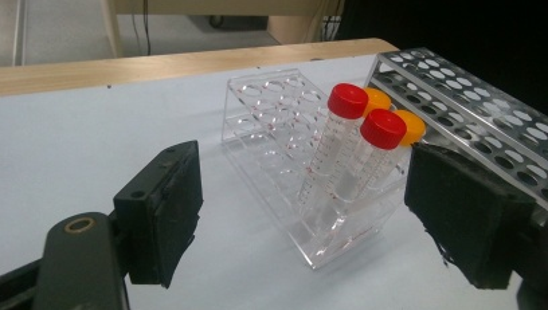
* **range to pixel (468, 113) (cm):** 29.2
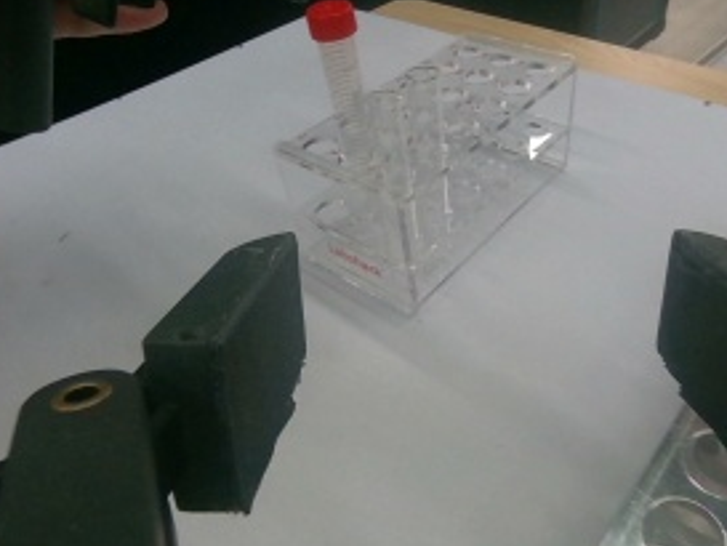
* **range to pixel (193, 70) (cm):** 54.8
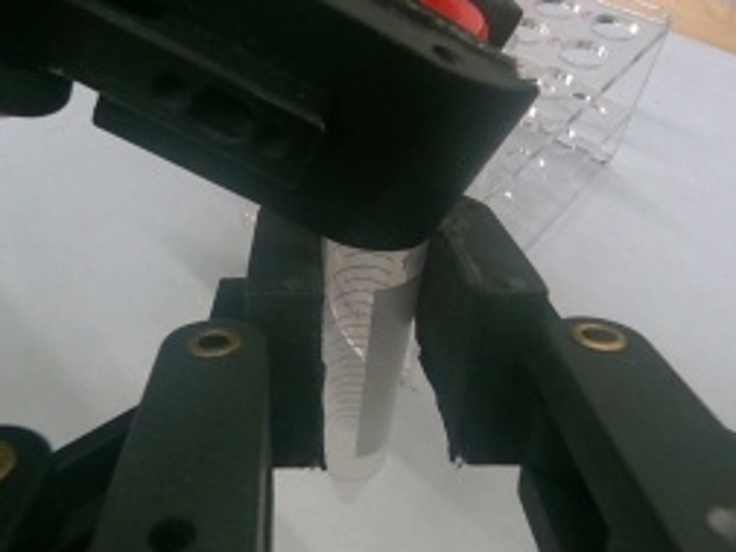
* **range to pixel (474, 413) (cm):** 8.4
